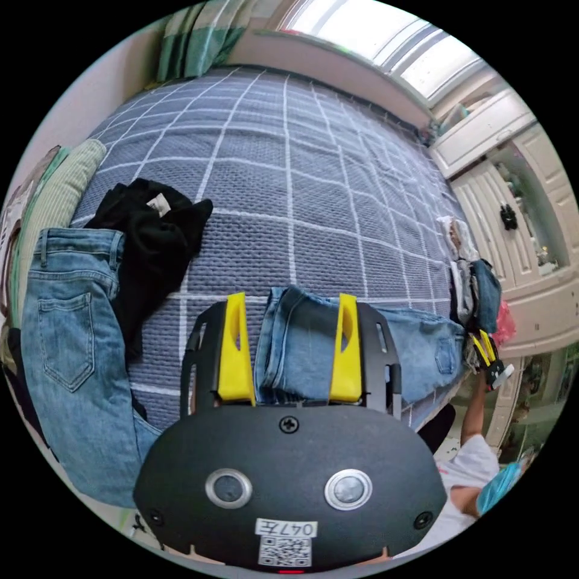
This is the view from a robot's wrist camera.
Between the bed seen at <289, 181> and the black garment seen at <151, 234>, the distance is 0.30 meters.
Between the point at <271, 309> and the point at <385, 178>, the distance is 0.68 meters.
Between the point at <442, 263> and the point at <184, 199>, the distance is 0.89 meters.
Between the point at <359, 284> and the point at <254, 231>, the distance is 0.24 meters.
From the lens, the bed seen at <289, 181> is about 0.33 meters away.
